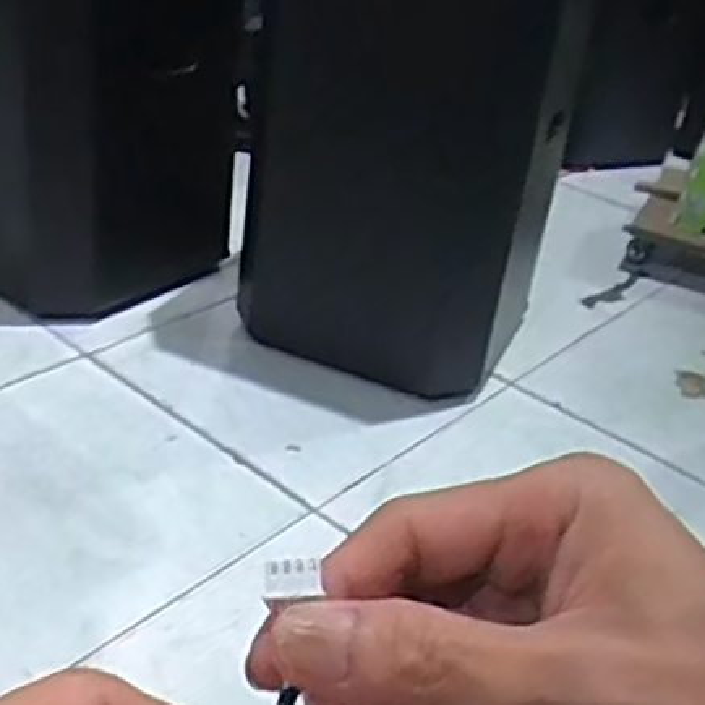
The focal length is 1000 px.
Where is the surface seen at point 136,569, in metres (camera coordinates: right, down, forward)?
(-0.204, 0.205, 0.953)

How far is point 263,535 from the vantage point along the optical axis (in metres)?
1.002

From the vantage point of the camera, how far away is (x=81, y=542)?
976 millimetres

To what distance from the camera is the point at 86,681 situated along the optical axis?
0.174 metres

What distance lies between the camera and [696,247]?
1.639 meters

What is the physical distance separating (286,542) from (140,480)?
17.5 cm

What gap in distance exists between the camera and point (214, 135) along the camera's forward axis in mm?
1379

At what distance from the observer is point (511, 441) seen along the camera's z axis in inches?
47.59

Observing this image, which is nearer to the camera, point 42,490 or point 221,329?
point 42,490

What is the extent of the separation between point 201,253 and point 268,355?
0.844ft

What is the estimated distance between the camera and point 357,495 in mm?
1075

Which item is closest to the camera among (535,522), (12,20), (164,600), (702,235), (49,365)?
(535,522)

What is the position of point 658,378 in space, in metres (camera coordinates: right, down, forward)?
(0.414, 0.035, 1.365)

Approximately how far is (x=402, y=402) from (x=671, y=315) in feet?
1.781

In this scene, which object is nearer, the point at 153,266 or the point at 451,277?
the point at 451,277

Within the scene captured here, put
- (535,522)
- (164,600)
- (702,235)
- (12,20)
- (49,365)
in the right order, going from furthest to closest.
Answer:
1. (702,235)
2. (49,365)
3. (12,20)
4. (164,600)
5. (535,522)

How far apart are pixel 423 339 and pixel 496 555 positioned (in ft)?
3.255

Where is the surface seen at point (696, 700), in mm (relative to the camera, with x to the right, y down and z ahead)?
(62, 63, 185)

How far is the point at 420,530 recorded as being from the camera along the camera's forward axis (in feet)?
0.694

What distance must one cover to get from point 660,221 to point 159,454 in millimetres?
1003

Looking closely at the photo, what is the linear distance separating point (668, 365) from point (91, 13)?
35.06 inches

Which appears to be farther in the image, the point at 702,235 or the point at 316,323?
the point at 702,235

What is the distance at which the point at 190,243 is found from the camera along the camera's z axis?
139.9 centimetres
